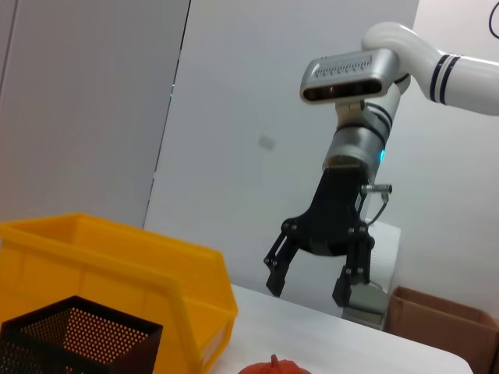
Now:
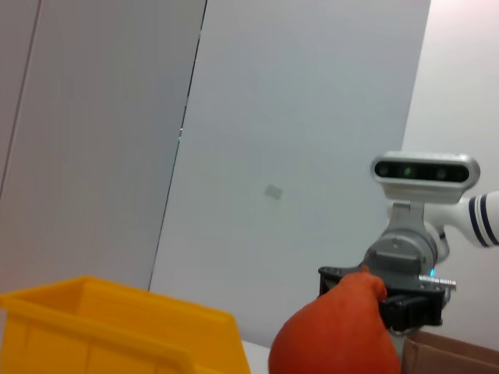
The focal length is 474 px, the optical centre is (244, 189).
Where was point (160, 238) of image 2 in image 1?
[153, 185]
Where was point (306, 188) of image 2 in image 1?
[298, 138]
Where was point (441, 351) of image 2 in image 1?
[425, 308]
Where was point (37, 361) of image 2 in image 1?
[31, 286]
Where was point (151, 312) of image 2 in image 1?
[142, 247]
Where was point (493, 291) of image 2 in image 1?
[479, 252]
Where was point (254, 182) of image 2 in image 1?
[247, 132]
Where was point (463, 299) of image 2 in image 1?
[449, 259]
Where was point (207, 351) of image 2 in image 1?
[195, 285]
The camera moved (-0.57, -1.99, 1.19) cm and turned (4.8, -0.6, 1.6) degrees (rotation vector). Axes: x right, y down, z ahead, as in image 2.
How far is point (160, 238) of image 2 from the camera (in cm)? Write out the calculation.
Same point in image 1: (153, 185)
Lens distortion: small
With the camera's turn undone = (153, 185) rotated by (-4.8, 0.6, -1.6) degrees = (158, 227)
Disparity in y = 227 − 238 = -11 px
Pixels from centre = 227 − 189 = 38 px
Depth = (focal length × move down − pixels from centre × move ahead) ÷ disparity = (474 × (-1.99) − 38 × 1.19) ÷ (-11) = (-943.26 − 45.22) ÷ (-11) = -988.48 ÷ (-11) = 89.9 cm
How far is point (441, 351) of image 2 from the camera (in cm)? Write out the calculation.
Same point in image 1: (425, 308)
Lens distortion: small
With the camera's turn undone = (425, 308) rotated by (-4.8, 0.6, -1.6) degrees = (439, 346)
Disparity in y = 346 − 351 = -5 px, too small to triangulate
Depth ≈ 242.3 cm
